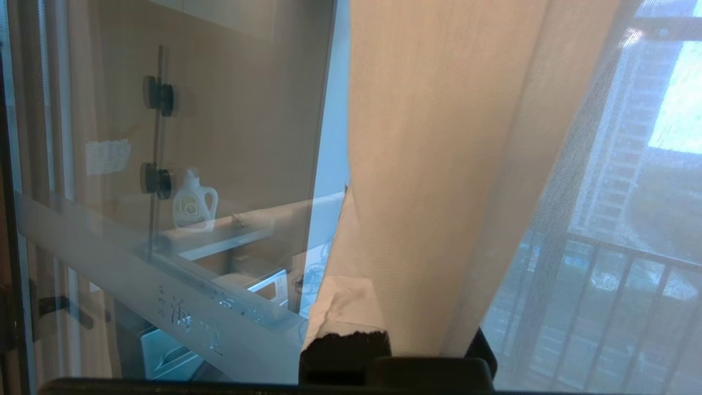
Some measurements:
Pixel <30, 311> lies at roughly 578 mm from the camera.
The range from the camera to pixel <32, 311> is 580 mm.
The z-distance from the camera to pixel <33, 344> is 595 mm.
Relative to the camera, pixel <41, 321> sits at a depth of 594 mm.
